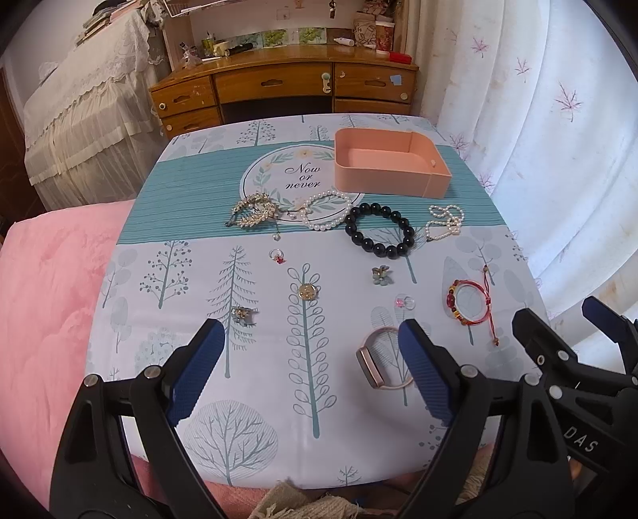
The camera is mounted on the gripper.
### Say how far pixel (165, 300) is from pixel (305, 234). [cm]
Roughly 20 cm

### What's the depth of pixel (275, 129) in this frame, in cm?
Roughly 49 cm

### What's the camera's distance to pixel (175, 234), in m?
Roughly 0.33 m

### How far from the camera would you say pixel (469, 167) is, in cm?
Roughly 56 cm

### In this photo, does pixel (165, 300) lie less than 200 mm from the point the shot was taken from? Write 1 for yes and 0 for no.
0

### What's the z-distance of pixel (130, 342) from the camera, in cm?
Roughly 23 cm

